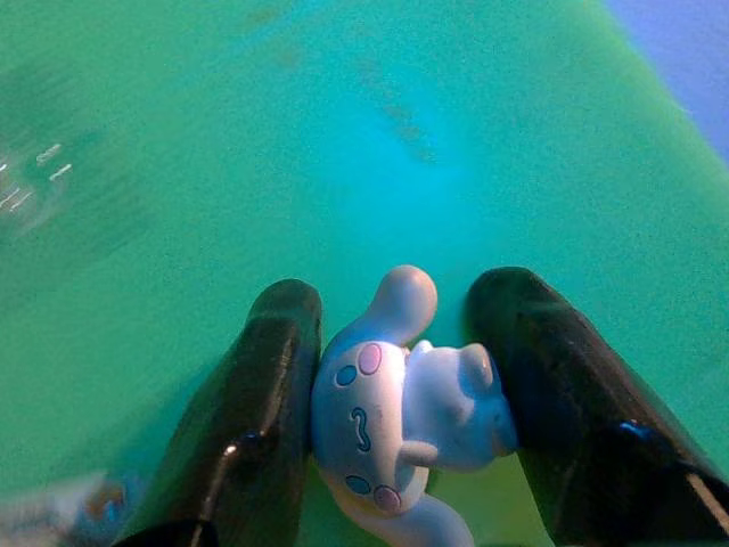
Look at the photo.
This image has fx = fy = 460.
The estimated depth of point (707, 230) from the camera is 10.5 centimeters.
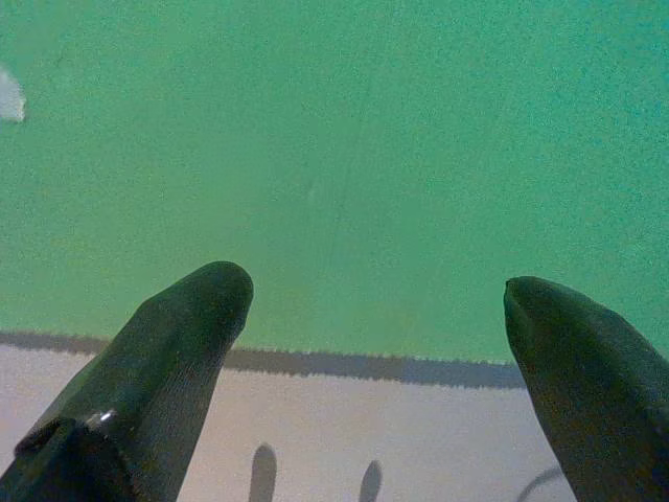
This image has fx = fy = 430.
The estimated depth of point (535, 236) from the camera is 17.0 centimeters.
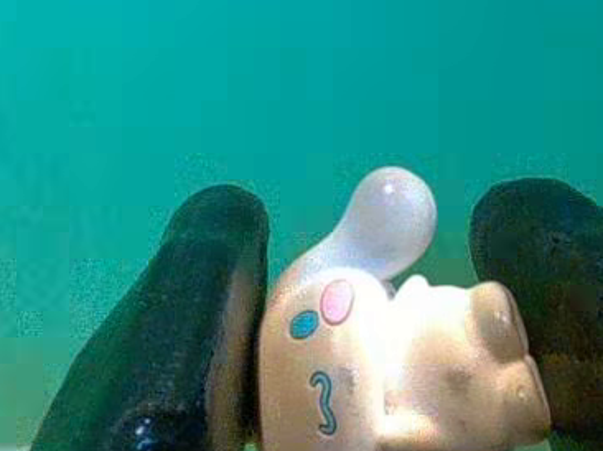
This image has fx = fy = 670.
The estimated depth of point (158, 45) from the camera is 13.2 centimeters.
